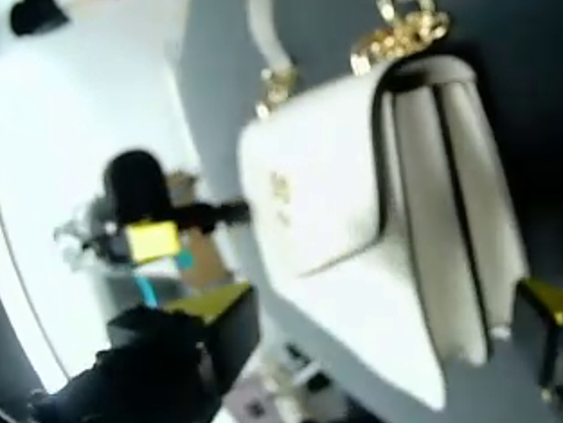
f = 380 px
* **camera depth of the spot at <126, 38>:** 259 cm
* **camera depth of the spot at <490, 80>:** 11 cm
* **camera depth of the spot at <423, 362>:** 13 cm
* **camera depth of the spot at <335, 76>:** 21 cm
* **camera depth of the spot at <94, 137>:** 250 cm
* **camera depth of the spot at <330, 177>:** 14 cm
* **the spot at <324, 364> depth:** 61 cm
